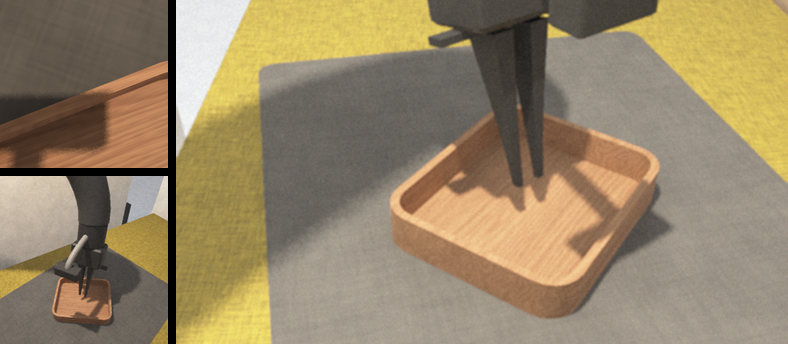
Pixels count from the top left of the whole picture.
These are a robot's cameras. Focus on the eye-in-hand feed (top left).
**Given the spot at (25, 91) and the spot at (136, 84), return the one closer to the camera.**
The spot at (136, 84).

**Give the depth of the spot at (116, 167) relative to the camera.**
16.8 cm.

**Please give distance of the spot at (94, 152) from the spot at (116, 167).**
1.7 cm.

**depth of the spot at (94, 152)**
17.2 cm.

**How far is the spot at (1, 89) to the spot at (67, 54)?**
4.8 cm.

**Check whether the distance from the camera to the spot at (1, 89) is below 12 cm. True or false?**
False.

